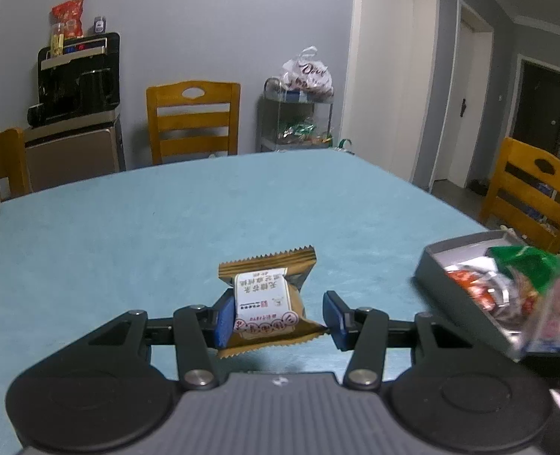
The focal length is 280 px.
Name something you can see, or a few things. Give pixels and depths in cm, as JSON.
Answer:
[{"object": "cabinet", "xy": [76, 84], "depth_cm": 83.5}, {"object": "brown-and-white wrapped cake packet", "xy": [266, 301], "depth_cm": 13.2}, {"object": "table", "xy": [162, 219], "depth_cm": 33.3}]

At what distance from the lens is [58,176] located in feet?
2.57

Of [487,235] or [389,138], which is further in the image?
[389,138]

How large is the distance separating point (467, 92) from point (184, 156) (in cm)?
320.9

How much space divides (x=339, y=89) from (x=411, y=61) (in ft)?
3.04

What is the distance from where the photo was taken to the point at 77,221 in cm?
31.3

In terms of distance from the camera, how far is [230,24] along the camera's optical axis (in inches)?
43.13

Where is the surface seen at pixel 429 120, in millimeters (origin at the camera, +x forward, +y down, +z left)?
(2023, -922, -1292)

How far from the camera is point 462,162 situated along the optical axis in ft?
9.26

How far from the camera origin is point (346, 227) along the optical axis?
0.35 metres

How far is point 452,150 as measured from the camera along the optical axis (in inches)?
110.27

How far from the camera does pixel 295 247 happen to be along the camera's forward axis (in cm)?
30.3

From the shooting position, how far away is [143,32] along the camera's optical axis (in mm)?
937

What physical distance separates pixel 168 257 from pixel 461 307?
0.28m

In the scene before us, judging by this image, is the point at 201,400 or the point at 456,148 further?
the point at 456,148

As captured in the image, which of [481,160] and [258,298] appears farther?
[481,160]

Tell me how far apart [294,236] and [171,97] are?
106.5 cm

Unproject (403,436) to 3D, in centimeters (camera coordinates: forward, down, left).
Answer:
(3.6, 3.8, -2.3)
